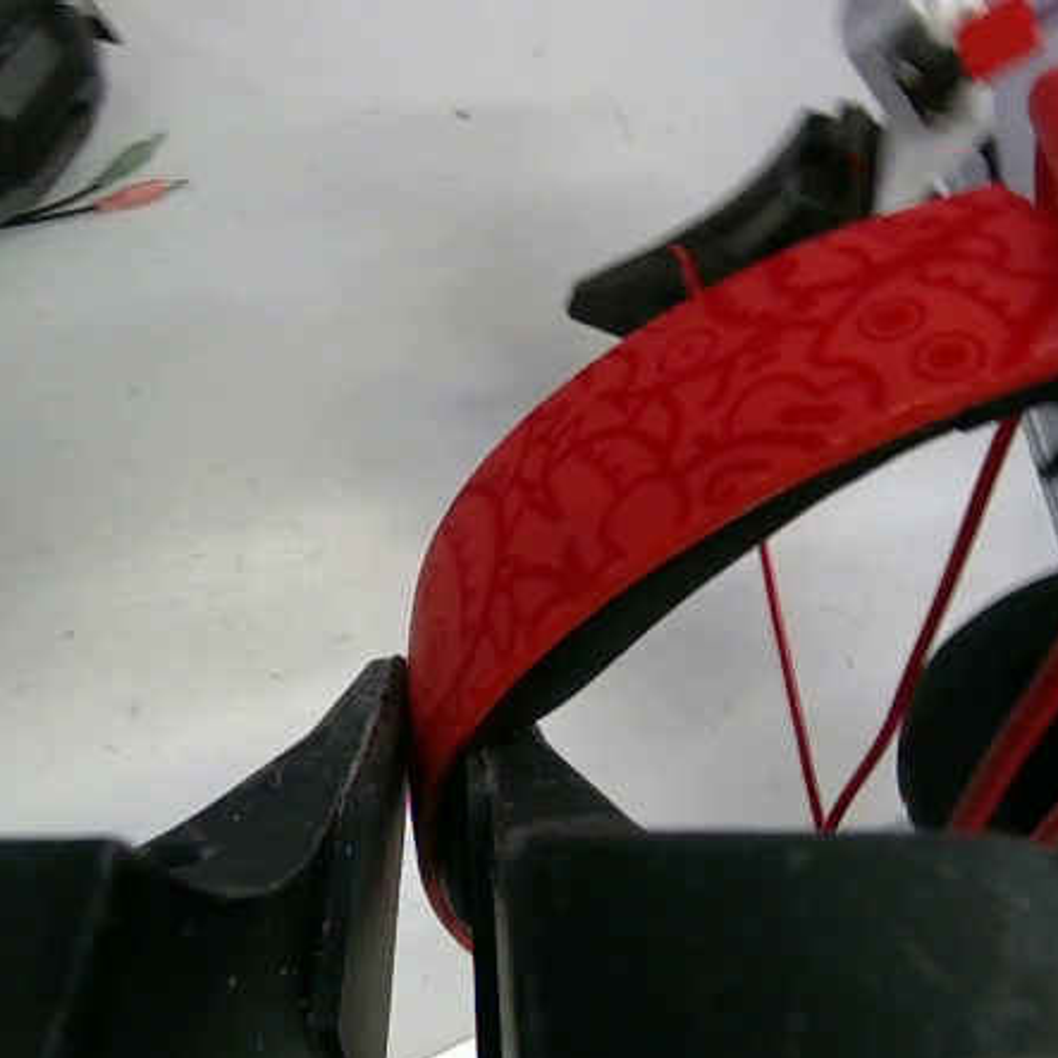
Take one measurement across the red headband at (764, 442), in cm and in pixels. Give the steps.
True span ≈ 8.3 cm
Edges: (416, 749), (1035, 205)
Apparent span = sqrt((1035 - 416)^2 + (749 - 205)^2) = 824 px
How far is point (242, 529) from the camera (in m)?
0.457
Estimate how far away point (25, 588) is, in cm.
41.6
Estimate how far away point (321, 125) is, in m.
0.502
